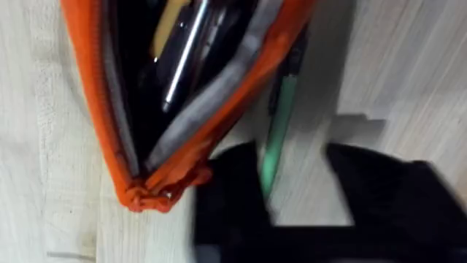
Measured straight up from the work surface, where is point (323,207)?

Its height is 0.0 centimetres.

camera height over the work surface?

The camera is at 18.4 centimetres.

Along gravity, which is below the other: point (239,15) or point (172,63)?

Point (239,15) is lower.

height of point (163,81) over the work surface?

Its height is 6.2 centimetres.

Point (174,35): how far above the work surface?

Its height is 4.8 centimetres.

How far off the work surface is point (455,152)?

Its height is 0.0 centimetres.

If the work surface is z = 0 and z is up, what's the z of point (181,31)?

Its height is 4.7 centimetres.

